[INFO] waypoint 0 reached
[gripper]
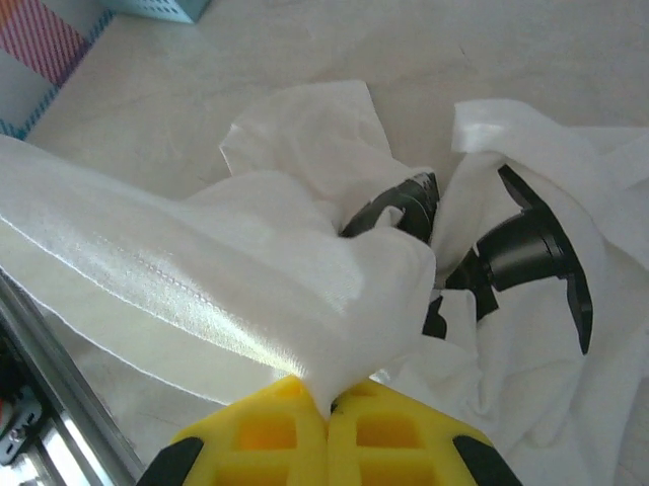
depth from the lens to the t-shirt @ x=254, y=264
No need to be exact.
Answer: 9 cm
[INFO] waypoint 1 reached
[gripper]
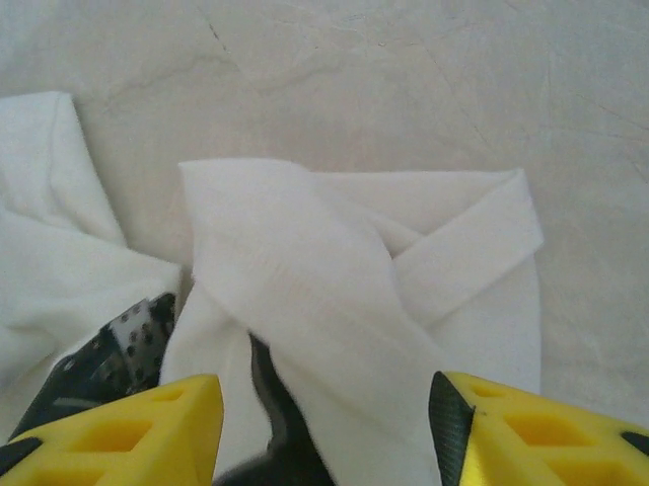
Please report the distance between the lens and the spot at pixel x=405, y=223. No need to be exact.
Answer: 17 cm
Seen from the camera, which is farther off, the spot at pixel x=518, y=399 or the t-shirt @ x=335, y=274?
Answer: The t-shirt @ x=335, y=274
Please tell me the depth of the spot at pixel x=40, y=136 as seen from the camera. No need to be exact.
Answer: 20 cm
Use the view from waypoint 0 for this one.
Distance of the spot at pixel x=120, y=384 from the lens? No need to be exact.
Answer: 37 cm
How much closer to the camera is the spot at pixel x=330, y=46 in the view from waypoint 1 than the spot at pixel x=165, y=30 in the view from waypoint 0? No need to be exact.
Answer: 33 cm
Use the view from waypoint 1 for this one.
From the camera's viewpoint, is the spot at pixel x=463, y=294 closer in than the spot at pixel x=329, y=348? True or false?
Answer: False
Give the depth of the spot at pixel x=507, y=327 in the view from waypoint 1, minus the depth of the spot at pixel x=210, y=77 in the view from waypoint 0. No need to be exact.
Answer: -29 cm
